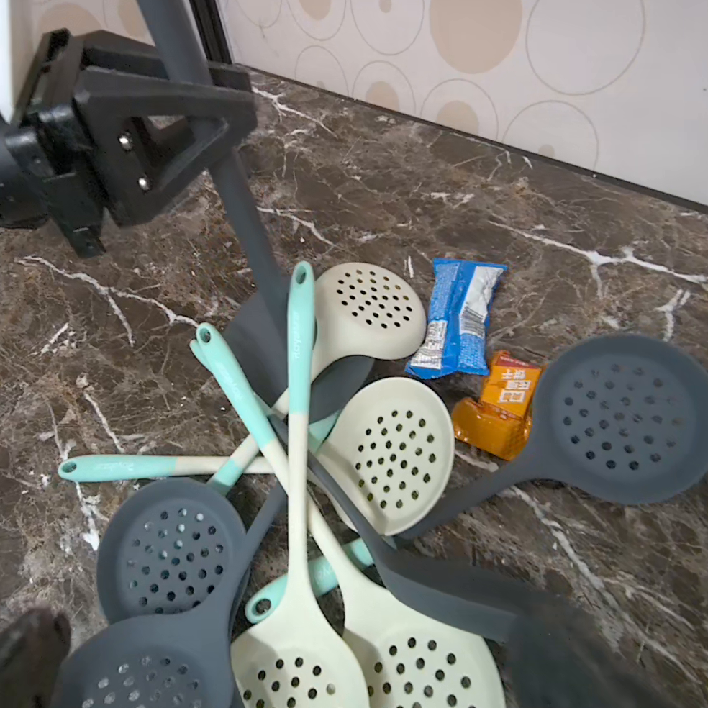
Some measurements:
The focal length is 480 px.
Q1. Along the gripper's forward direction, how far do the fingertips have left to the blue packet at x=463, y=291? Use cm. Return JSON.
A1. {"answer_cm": 32}

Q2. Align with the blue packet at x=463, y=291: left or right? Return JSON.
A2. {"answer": "right"}

